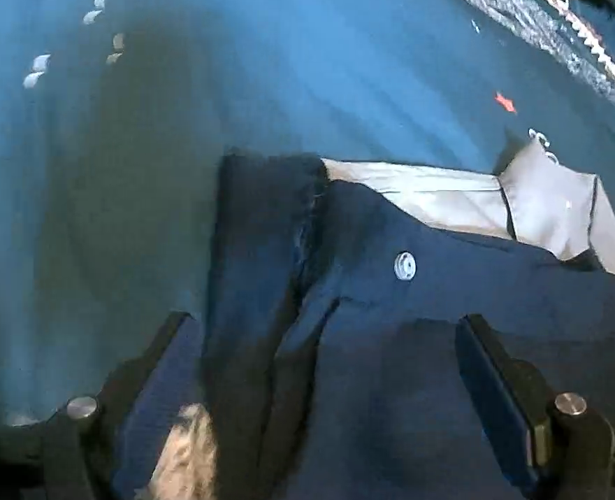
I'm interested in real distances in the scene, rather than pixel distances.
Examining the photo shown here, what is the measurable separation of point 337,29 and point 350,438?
0.258 meters

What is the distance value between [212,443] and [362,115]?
18.7 cm

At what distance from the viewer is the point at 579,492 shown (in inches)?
1.89

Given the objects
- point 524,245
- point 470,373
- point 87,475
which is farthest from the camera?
point 524,245

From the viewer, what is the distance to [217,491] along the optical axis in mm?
124

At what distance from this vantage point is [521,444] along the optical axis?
2.58 inches

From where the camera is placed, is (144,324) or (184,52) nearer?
(144,324)

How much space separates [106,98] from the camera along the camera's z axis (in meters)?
0.162

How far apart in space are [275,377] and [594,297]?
0.714ft

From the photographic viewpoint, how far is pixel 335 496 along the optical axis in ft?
0.427

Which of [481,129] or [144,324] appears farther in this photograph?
[481,129]

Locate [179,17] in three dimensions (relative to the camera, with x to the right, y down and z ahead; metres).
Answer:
(-0.072, -0.125, 0.204)

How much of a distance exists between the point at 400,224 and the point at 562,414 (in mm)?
138

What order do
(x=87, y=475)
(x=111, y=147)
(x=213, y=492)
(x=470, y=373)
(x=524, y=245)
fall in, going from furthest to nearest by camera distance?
(x=524, y=245) > (x=111, y=147) > (x=213, y=492) > (x=470, y=373) > (x=87, y=475)

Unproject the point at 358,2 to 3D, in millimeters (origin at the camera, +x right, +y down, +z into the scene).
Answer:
(41, -206, 317)

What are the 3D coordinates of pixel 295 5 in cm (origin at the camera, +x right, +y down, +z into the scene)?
(-1.0, -17.0, 26.7)

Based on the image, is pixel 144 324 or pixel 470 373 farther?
pixel 144 324

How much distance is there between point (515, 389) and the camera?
0.250 feet

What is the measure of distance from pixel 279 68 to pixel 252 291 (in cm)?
13.1

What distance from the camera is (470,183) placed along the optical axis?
0.257 metres

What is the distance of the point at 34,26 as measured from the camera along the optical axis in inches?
6.10

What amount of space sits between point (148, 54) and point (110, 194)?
80mm

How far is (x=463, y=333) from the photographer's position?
100mm
